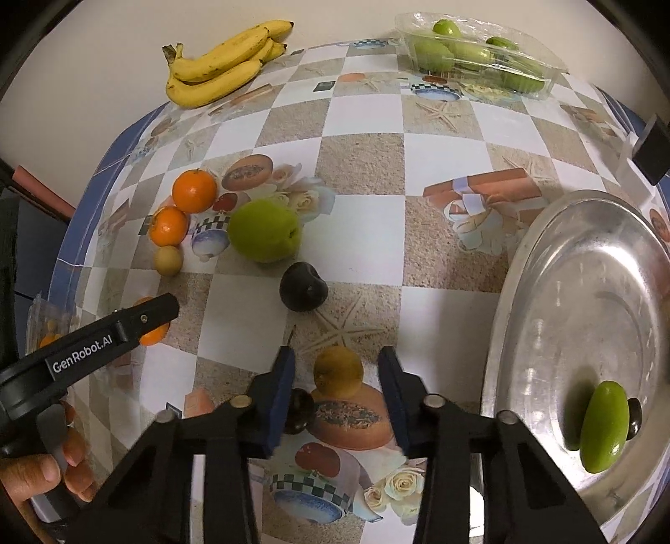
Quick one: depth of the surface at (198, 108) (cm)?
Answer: 28.1cm, roughly.
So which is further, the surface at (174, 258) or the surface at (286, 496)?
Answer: It's the surface at (174, 258).
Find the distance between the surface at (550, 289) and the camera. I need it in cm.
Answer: About 11.5cm.
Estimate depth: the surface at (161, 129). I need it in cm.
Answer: I'd say 29.8cm.
